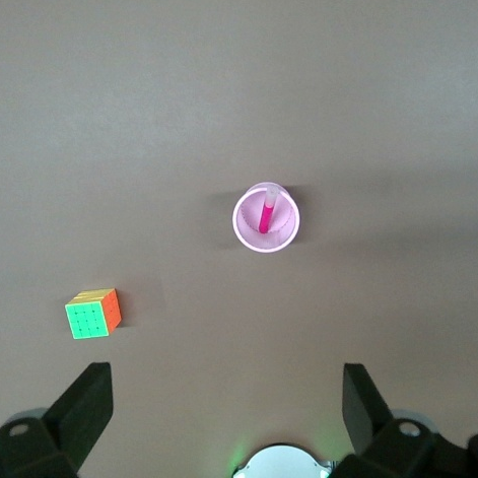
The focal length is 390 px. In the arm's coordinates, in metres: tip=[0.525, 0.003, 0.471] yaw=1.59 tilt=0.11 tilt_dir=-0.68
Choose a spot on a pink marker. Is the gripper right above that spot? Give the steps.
Pink marker: pixel (273, 191)
Going straight down, the gripper lands at: (266, 228)
Offset right in the picture ≈ 0.014 m
Offset up in the picture ≈ 0.063 m
Picture right, in the arm's axes = (cos(yaw), sin(yaw)) = (cos(1.59), sin(1.59)) = (-0.019, 1.000)
Picture up, in the arm's axes = (-sin(yaw), cos(yaw)) = (-1.000, -0.019)
Move = offset right · picture right + offset up · picture up = 0.014 · (-0.019, 1.000) + 0.063 · (-1.000, -0.019) = (-0.063, 0.013) m
Goal = tip + move = (0.525, 0.003) + (-0.063, 0.013) = (0.462, 0.016) m
Length of the move = √((-0.063)² + 0.013²) = 0.064 m
Lined up (within 0.02 m)? 0.064 ≥ 0.02, so no
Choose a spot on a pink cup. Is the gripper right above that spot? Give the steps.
Pink cup: pixel (273, 239)
Going straight down, the gripper lands at: (266, 228)
Offset right in the picture ≈ 0.012 m
Offset up in the picture ≈ -0.012 m
Picture right, in the arm's axes = (cos(yaw), sin(yaw)) = (cos(1.59), sin(1.59)) = (-0.019, 1.000)
Picture up, in the arm's axes = (-sin(yaw), cos(yaw)) = (-1.000, -0.019)
Move = offset right · picture right + offset up · picture up = 0.012 · (-0.019, 1.000) + (-0.012) · (-1.000, -0.019) = (0.012, 0.012) m
Goal = tip + move = (0.525, 0.003) + (0.012, 0.012) = (0.537, 0.015) m
Length of the move = √(0.012² + 0.012²) = 0.017 m
Lined up (within 0.02 m)? 0.017 < 0.02, so yes
